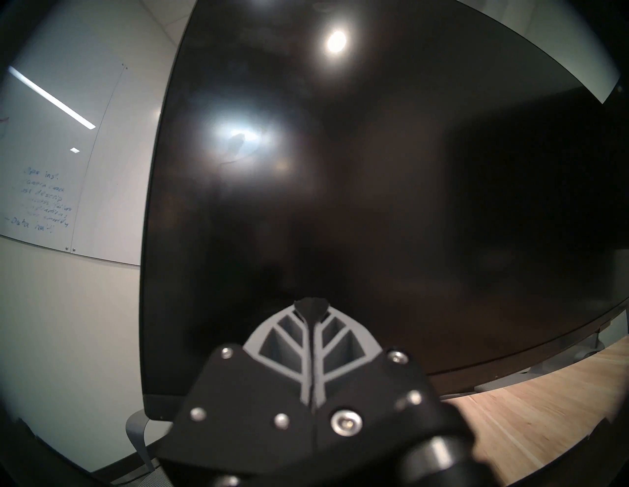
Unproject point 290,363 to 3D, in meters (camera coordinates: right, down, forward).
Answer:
(-0.009, 0.046, 0.088)

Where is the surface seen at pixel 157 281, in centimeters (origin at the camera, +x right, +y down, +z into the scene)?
(-8.5, 2.1, 12.2)

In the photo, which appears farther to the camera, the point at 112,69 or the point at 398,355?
the point at 112,69

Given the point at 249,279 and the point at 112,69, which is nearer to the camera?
the point at 249,279

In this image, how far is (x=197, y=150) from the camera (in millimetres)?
133

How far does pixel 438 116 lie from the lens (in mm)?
157

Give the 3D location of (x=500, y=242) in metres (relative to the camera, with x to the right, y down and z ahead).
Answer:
(0.131, 0.000, 0.153)

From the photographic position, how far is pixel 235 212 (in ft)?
0.442

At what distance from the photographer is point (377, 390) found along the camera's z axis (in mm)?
61

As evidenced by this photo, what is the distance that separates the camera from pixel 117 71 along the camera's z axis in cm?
115.5

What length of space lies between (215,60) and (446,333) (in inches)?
9.10

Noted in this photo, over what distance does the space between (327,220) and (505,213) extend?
0.130 metres

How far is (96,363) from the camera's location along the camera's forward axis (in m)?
0.936

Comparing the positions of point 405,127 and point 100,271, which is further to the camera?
point 100,271

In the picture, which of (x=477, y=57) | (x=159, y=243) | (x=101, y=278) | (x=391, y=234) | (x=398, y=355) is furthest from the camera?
(x=101, y=278)

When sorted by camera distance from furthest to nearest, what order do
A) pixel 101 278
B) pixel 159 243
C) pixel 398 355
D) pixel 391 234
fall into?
pixel 101 278 → pixel 391 234 → pixel 159 243 → pixel 398 355

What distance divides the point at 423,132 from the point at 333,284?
0.119 meters

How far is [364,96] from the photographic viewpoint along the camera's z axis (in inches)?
5.99

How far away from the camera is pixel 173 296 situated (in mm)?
124

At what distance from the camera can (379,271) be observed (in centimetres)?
14.2

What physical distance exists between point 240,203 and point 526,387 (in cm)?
76.3

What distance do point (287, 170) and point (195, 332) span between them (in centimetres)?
10.6

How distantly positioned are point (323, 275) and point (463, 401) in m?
0.615
